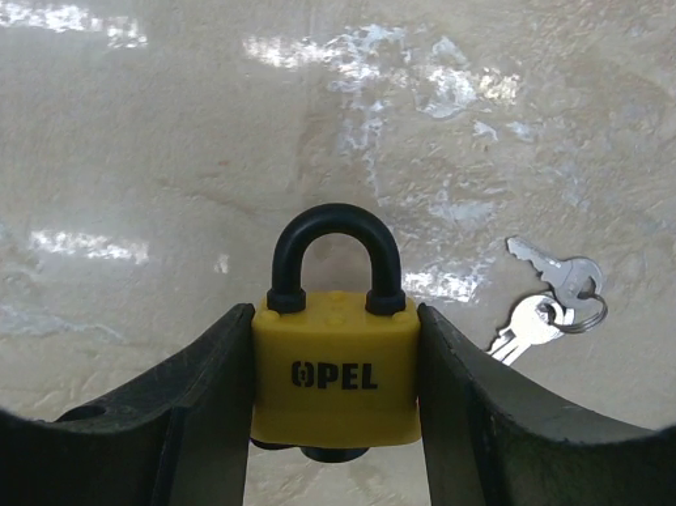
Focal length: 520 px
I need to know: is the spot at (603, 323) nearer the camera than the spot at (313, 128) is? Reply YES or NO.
NO.
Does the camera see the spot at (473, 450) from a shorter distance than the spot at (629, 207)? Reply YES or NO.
YES.
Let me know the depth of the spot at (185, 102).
16.1cm.
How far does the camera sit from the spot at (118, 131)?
16.2cm.
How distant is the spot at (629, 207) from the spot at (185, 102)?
15.5cm.
